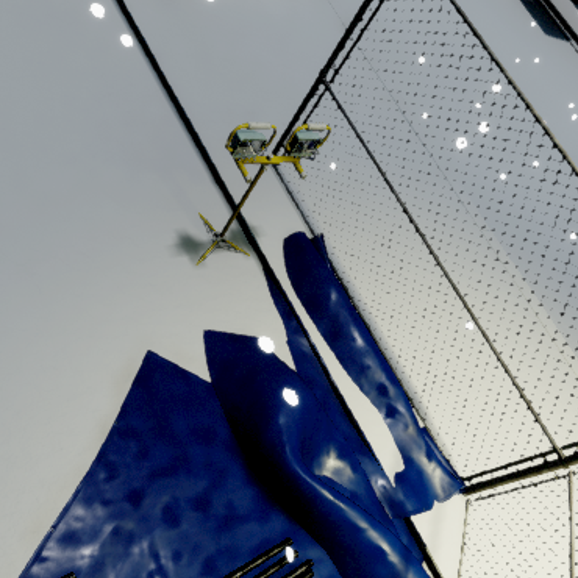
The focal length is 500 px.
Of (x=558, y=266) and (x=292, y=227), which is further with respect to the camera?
(x=558, y=266)

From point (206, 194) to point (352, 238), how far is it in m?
2.21

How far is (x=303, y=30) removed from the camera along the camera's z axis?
10.2 meters

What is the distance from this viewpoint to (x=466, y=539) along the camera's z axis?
5.55 metres

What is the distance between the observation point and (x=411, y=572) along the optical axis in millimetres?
4611

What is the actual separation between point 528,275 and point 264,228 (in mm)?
6233

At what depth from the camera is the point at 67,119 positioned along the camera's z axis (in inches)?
247

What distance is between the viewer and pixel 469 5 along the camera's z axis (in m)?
17.4

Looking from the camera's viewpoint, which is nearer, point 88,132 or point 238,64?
point 88,132

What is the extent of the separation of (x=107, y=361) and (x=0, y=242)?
156cm

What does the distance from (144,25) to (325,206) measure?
3.66 meters

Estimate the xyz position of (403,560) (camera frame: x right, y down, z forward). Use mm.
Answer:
(1136, 2685, 4631)

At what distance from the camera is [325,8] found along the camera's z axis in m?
11.2

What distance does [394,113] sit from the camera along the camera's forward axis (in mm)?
10297

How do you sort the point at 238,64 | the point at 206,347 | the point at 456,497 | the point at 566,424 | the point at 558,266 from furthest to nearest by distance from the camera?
the point at 558,266, the point at 238,64, the point at 566,424, the point at 456,497, the point at 206,347

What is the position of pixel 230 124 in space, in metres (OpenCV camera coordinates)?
(-0.84, -2.29, 7.54)

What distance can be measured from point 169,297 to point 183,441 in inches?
65.5

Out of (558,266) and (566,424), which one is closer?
(566,424)

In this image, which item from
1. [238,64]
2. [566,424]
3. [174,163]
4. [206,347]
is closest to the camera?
[206,347]

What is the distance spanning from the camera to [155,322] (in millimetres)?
5302

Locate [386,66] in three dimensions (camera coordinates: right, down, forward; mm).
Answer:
(2150, -4817, 11901)

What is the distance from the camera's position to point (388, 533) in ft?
15.4

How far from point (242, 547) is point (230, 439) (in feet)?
3.44
